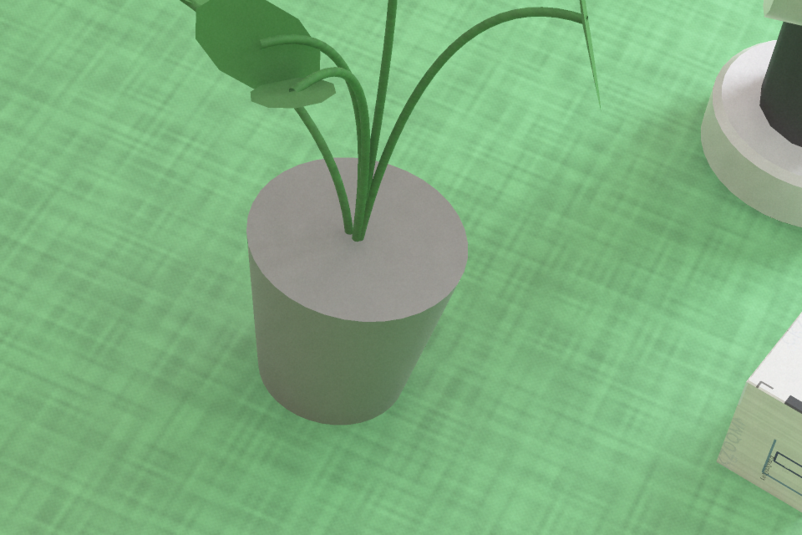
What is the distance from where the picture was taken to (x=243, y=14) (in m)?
1.089

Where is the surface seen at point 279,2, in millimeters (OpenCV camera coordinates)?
(-66, -144, 1474)

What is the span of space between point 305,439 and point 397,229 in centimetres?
11.0

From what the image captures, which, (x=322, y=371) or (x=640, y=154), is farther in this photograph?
(x=640, y=154)

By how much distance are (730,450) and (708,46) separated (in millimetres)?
299

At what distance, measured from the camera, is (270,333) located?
1245mm

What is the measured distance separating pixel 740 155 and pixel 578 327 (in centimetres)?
13.6

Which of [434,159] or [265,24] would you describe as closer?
[265,24]

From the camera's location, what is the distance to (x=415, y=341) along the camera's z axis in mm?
1238

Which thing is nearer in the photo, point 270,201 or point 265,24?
point 265,24

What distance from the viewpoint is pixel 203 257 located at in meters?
1.340

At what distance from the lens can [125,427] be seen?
126.1 centimetres

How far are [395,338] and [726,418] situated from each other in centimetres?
19.2

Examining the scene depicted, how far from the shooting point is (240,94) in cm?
142.1

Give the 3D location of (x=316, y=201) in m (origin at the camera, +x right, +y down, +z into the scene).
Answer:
(-0.039, -0.030, 1.248)

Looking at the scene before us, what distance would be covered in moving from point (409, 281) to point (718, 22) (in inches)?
14.53

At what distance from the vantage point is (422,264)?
123.2cm

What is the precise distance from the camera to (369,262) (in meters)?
1.227

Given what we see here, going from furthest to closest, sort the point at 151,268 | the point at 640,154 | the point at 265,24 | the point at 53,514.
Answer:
the point at 640,154 > the point at 151,268 > the point at 53,514 > the point at 265,24

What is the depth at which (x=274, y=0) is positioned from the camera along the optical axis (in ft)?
4.836

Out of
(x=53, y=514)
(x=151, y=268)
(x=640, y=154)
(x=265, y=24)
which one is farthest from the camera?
(x=640, y=154)

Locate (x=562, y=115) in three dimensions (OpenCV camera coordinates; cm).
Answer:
(8.6, -8.1, 144.6)

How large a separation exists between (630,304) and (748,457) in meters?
0.116
